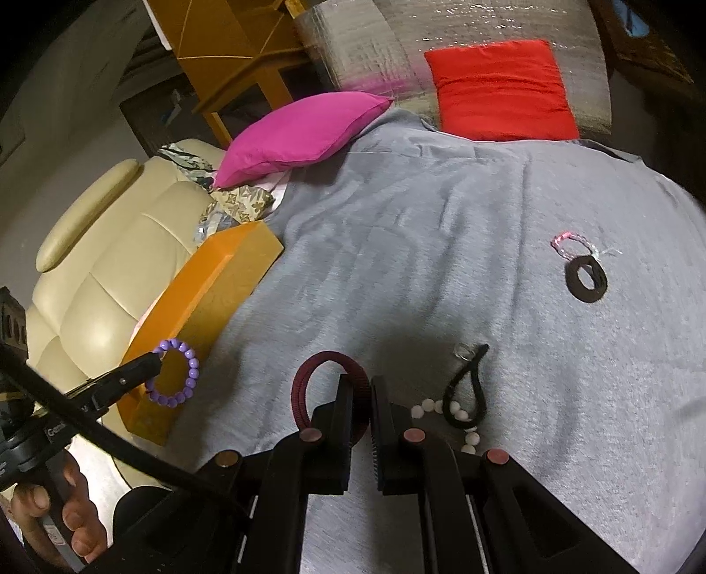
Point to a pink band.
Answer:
(569, 245)

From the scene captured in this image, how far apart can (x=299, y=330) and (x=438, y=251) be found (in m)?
0.18

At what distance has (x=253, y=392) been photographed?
0.26 m

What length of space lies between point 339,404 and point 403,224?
11.79 inches

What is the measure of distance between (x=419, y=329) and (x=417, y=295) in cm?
4.2

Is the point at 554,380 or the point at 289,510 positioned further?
the point at 554,380

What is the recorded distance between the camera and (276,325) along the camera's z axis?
311mm

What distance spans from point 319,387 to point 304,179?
0.50 metres

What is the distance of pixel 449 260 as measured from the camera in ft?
0.88

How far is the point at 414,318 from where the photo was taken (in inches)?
9.59

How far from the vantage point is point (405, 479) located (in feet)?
0.21

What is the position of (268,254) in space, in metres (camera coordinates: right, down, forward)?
(-0.137, -0.088, 0.398)

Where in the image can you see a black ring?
(587, 281)

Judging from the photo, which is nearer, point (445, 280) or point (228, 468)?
point (228, 468)

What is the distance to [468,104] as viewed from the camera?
1.728ft

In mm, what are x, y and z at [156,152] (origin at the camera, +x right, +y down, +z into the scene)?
(-792, -626, 712)

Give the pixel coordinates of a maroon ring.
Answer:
[305,374]

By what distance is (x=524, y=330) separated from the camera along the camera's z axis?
190 mm

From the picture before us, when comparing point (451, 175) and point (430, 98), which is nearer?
point (451, 175)

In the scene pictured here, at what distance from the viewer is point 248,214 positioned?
62.2 centimetres
